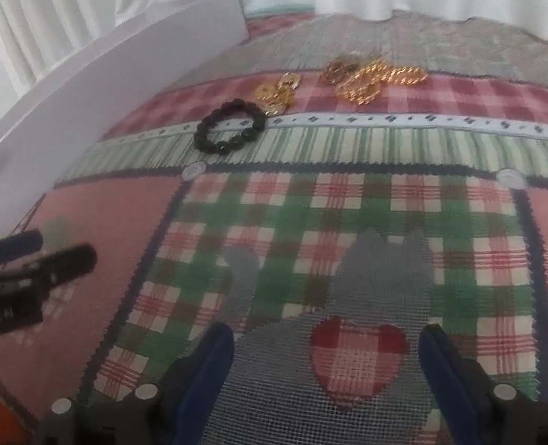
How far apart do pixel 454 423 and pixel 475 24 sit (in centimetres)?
56.3

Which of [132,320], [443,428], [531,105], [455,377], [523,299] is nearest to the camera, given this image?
[455,377]

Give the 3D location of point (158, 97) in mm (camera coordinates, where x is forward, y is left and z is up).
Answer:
(401, 165, 172)

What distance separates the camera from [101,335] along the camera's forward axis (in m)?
0.18

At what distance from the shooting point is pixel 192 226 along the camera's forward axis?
0.22m

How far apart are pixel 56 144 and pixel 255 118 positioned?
0.27 metres

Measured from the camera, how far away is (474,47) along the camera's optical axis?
0.32 meters

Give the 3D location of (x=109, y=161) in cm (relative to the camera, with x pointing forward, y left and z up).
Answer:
(32.5, 18.9, 6.9)

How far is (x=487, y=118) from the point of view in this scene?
21.9 centimetres

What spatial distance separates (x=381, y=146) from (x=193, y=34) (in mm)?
346

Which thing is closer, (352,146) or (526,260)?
(526,260)

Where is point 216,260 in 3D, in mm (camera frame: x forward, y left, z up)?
(198, 36, -23)

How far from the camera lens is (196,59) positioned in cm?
42.7

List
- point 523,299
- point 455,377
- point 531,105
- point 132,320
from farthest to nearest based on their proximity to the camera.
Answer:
point 531,105 > point 132,320 > point 523,299 > point 455,377

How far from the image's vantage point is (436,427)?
10.5 centimetres

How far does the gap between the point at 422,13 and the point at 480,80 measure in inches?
10.35

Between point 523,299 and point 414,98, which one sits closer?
point 523,299

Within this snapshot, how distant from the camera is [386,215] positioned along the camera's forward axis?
18.5 centimetres

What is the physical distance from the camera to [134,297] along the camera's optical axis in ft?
0.64

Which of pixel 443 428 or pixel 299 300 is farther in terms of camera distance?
pixel 299 300

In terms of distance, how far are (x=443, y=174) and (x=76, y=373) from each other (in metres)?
0.28

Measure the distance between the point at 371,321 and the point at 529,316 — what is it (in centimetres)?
8.6

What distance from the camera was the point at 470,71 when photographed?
0.903 feet
